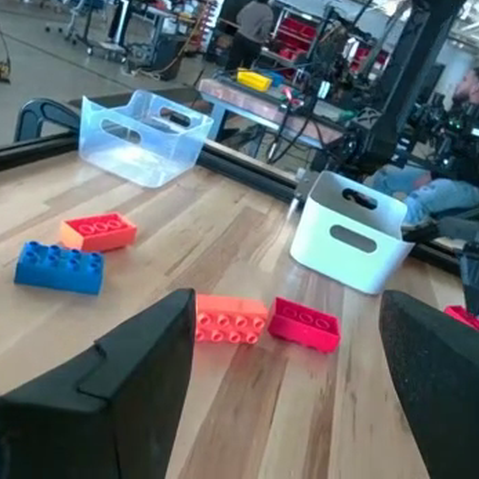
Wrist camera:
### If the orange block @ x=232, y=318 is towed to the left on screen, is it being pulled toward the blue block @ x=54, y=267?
yes

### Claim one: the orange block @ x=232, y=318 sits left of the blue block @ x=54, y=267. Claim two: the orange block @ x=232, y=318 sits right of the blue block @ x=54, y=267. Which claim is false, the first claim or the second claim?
the first claim

